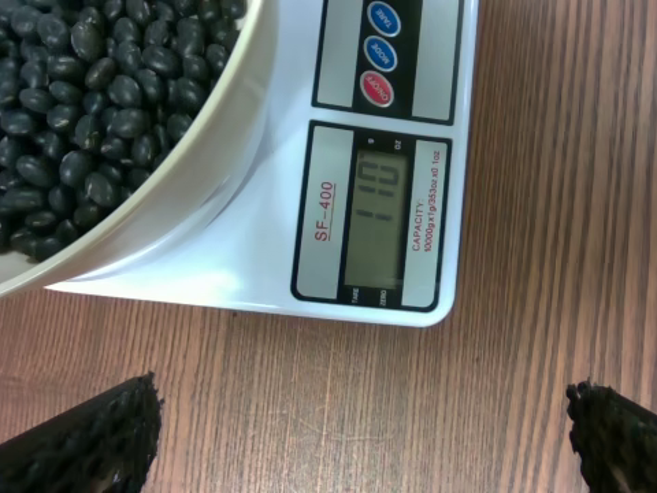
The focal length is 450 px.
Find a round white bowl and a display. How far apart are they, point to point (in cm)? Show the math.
Round white bowl: pixel (205, 165), depth ≈ 9.8 cm
Display: pixel (377, 228), depth ≈ 16.7 cm
Offset in the image plane ≈ 3.9 cm
Depth offset = 16.7 - 9.8 = 6.9 cm
Straight-line distance = √(offset in the image plane² + depth offset²) = √(3.9² + 6.9²) = 7.9 cm
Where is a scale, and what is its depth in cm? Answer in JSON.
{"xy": [330, 241], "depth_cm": 16.5}
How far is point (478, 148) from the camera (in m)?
0.186
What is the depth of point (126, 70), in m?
0.137
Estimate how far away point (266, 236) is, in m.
0.163
